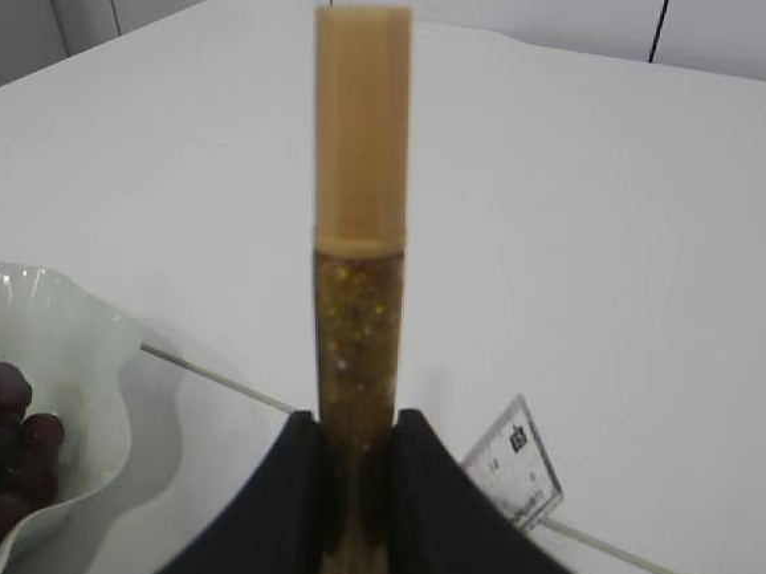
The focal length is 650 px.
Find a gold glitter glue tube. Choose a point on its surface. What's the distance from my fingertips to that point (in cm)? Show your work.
Where the fingertips would meet: pixel (351, 430), depth ≈ 12.1 cm
Gold glitter glue tube: pixel (362, 43), depth ≈ 8.4 cm
Forward = object depth - fingertip depth = 8.4 - 12.1 = -3.7 cm
Right of the fingertips ≈ 0.2 cm
Down from the fingertips ≈ -5.7 cm
Total distance = sqrt(forward^2 + right^2 + down^2) = sqrt((-3.7)^2 + 0.2^2 + (-5.7)^2) = 6.8 cm
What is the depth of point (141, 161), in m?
0.541
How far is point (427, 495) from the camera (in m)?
0.087
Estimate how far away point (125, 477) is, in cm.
30.6
